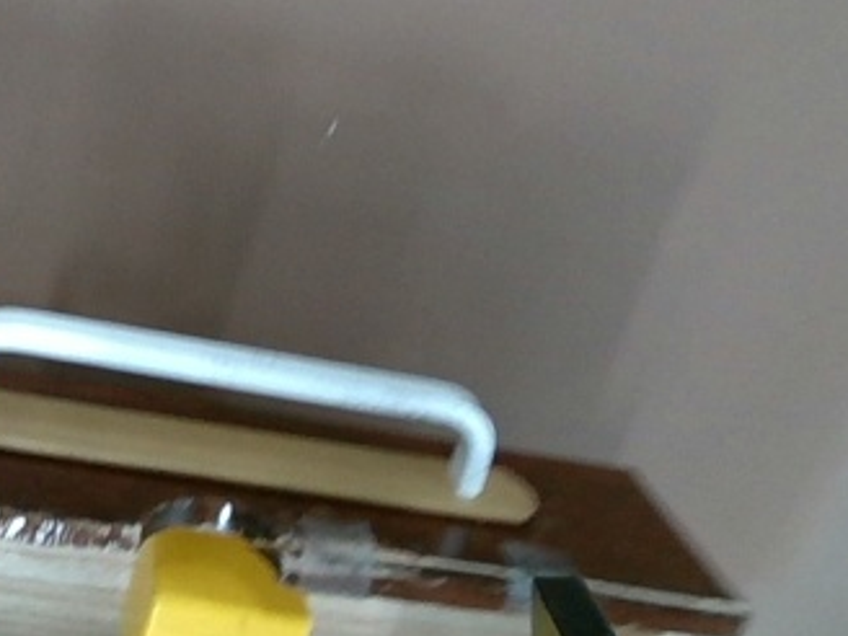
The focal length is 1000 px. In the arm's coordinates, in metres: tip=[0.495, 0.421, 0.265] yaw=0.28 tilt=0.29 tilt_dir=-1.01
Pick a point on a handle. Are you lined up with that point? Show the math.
Handle: at (24, 332)
Going straight down, the gripper lands at: (215, 126)
Gap right in the image ~ -0.055 m
Gap up in the image ~ -0.013 m
Image right, in the arm's axes = (cos(yaw), sin(yaw)) = (cos(0.28), sin(0.28)) = (0.961, 0.276)
Image up, in the arm's axes = (-sin(yaw), cos(yaw)) = (-0.276, 0.961)
Move = gap right * image right + gap up * image up = -0.055 * (0.961, 0.276) + (-0.013) * (-0.276, 0.961) = (-0.049, -0.028) m
Target = tip + move = (0.495, 0.421) + (-0.049, -0.028) = (0.446, 0.393) m
Length of the move = sqrt((-0.049)**2 + (-0.028)**2) = 0.056 m
Lined up (within 0.02 m)? 0.056 >= 0.02, so no
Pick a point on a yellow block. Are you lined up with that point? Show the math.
Yellow block: at (213, 626)
Going straight down, the gripper lands at: (215, 126)
Gap right in the image ~ -0.007 m
Gap up in the image ~ -0.103 m
Image right, in the arm's axes = (cos(yaw), sin(yaw)) = (cos(0.28), sin(0.28)) = (0.961, 0.276)
Image up, in the arm's axes = (-sin(yaw), cos(yaw)) = (-0.276, 0.961)
Move = gap right * image right + gap up * image up = -0.007 * (0.961, 0.276) + (-0.103) * (-0.276, 0.961) = (0.022, -0.101) m
Target = tip + move = (0.495, 0.421) + (0.022, -0.101) = (0.517, 0.320) m
Length of the move = sqrt(0.022**2 + (-0.101)**2) = 0.103 m
Lined up (within 0.02 m)? 0.103 >= 0.02, so no
